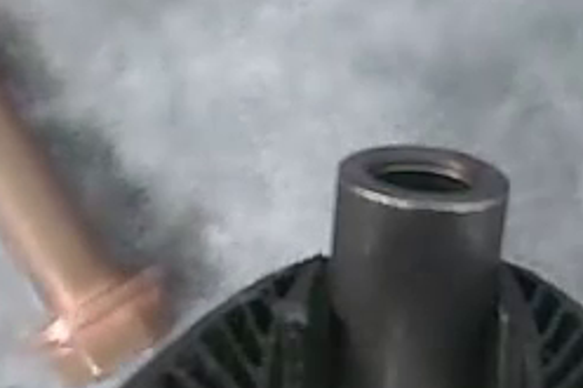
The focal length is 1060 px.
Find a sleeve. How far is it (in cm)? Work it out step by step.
Position in the image: (417, 241)
Edge pixels: (336, 318), (498, 329)
Apparent size = √((498 − 336)² + (329 − 318)²) = 162 px
Actual size ≈ 1.9 cm
Depth = focal length × actual size ÷ apparent size = 1060 × 1.9 ÷ 162 = 12.4 cm
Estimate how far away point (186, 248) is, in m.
0.15
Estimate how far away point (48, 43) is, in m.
0.15
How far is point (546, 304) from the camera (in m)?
0.12
